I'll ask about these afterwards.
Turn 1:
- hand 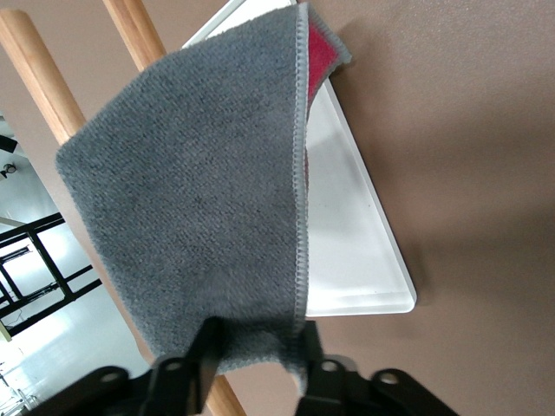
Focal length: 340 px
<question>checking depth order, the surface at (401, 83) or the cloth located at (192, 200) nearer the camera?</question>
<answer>Comparing how far the surface at (401, 83) and the cloth located at (192, 200) are from the camera, the nearer is the cloth located at (192, 200).</answer>
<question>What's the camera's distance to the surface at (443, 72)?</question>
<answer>By my estimate, the surface at (443, 72) is 175 millimeters from the camera.</answer>
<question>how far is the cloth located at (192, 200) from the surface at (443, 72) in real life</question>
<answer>In the real scene, the surface at (443, 72) and the cloth located at (192, 200) are separated by 144 millimeters, point to point.</answer>
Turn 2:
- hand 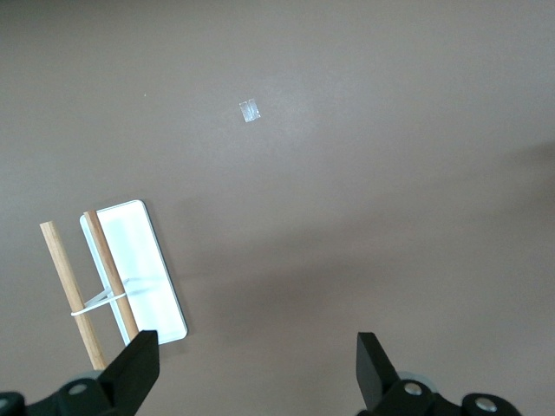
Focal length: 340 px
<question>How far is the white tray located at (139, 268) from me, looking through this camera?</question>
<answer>The depth of the white tray located at (139, 268) is 545 millimeters.</answer>
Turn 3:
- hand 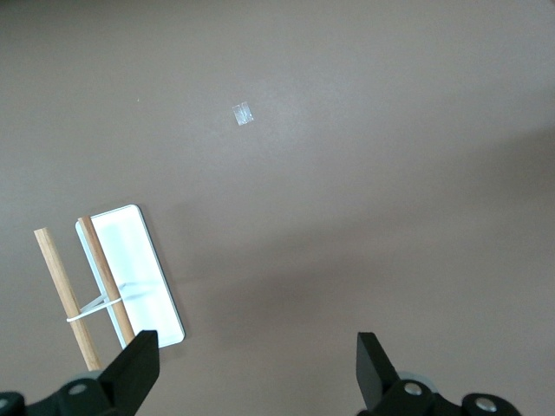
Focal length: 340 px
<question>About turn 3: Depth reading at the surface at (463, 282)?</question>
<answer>The camera sees the surface at (463, 282) at a depth of 543 millimeters.</answer>
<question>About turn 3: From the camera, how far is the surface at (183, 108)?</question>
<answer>Seen from the camera, the surface at (183, 108) lies at a depth of 514 millimeters.</answer>
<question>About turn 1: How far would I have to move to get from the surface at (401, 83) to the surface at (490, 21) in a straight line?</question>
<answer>Measured in 3D, the distance from the surface at (401, 83) to the surface at (490, 21) is 47 millimeters.</answer>
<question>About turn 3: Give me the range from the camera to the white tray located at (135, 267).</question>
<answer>Measured from the camera, the white tray located at (135, 267) is 545 millimeters away.</answer>
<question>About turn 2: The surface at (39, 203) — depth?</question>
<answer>Relative to the camera, the surface at (39, 203) sits at a depth of 538 millimeters.</answer>
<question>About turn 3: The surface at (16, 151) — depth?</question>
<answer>The surface at (16, 151) lies at roughly 528 millimeters from the camera.</answer>
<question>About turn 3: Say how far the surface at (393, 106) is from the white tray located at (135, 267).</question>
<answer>The vector from the surface at (393, 106) to the white tray located at (135, 267) has a length of 480 millimeters.</answer>
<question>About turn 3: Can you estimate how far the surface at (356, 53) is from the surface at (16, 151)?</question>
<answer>The vector from the surface at (16, 151) to the surface at (356, 53) has a length of 552 millimeters.</answer>
